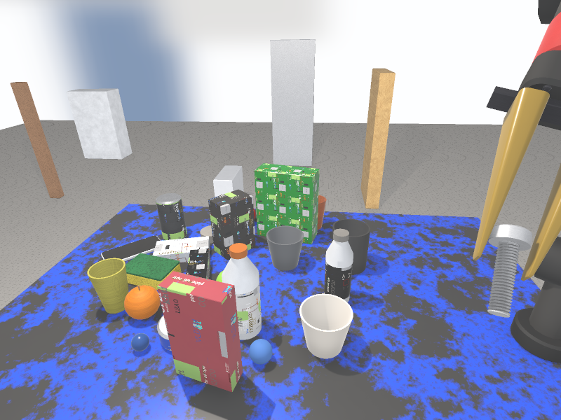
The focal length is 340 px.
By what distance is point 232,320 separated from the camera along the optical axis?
0.489 meters

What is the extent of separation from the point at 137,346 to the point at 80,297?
241 mm

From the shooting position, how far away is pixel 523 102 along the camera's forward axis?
23.4 centimetres

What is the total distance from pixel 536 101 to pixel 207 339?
0.465m

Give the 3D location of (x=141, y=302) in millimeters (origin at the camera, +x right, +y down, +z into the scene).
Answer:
(-263, 176, 641)

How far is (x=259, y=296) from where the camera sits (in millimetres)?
607

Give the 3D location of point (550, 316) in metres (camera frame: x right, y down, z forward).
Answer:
(0.446, 0.175, 0.559)

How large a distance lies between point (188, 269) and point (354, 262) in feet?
1.229

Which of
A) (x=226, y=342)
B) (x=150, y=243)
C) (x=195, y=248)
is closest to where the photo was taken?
(x=226, y=342)

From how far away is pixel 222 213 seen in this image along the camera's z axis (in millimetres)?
790

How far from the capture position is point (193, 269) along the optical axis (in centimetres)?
75.4

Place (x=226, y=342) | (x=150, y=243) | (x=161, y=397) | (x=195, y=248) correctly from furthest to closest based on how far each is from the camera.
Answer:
1. (x=150, y=243)
2. (x=195, y=248)
3. (x=161, y=397)
4. (x=226, y=342)

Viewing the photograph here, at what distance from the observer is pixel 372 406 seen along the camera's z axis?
50.5 centimetres

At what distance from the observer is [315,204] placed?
2.892 ft

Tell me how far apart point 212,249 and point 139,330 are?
0.959 ft

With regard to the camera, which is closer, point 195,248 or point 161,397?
point 161,397

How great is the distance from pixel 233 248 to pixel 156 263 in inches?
11.94

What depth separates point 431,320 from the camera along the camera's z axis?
25.82 inches

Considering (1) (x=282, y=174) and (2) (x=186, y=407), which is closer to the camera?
(2) (x=186, y=407)

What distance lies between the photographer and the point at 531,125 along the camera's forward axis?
228 millimetres

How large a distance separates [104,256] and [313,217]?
544 millimetres

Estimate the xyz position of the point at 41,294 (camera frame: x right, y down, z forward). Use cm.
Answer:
(-52.4, 18.6, 74.4)

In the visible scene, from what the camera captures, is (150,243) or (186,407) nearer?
(186,407)
